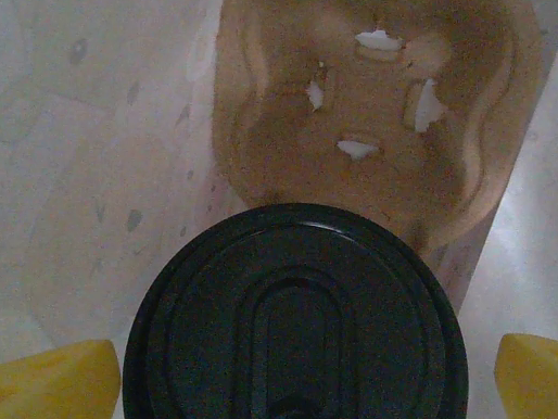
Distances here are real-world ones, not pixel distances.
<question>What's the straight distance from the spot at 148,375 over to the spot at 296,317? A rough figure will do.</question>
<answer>4 cm</answer>
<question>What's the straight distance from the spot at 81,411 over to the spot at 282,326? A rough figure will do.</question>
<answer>5 cm</answer>
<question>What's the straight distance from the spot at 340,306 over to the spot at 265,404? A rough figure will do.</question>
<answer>3 cm</answer>
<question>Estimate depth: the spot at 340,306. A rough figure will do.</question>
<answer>11 cm</answer>
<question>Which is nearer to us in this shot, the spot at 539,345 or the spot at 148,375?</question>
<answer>the spot at 539,345</answer>
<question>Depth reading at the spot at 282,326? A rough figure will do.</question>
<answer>11 cm</answer>
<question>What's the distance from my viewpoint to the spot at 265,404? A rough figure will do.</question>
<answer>10 cm</answer>
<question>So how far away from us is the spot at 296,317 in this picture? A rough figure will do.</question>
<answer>11 cm</answer>
